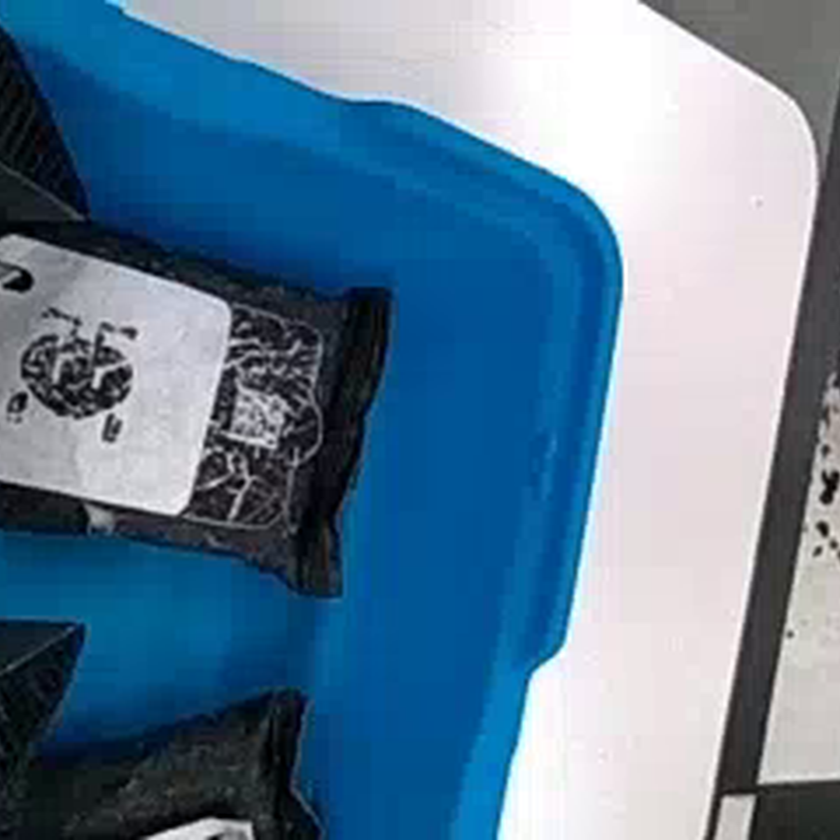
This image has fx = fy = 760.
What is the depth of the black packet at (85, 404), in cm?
18.7
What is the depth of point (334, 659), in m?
0.239
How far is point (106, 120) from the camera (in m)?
0.162
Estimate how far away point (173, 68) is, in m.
0.155
